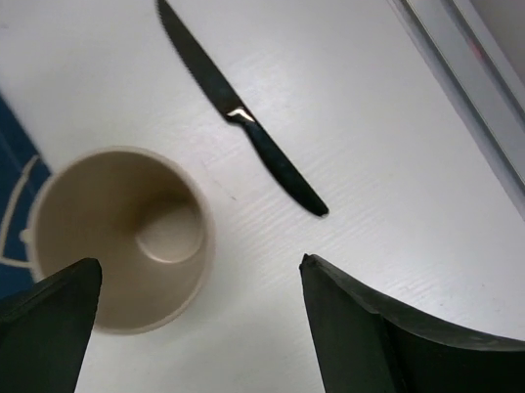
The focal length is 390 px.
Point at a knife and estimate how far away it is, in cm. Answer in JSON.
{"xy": [210, 80], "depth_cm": 29.7}
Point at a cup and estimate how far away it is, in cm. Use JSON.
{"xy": [124, 207], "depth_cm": 26.8}
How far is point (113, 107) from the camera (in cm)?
30.4
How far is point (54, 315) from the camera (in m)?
0.107
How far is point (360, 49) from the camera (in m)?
0.292
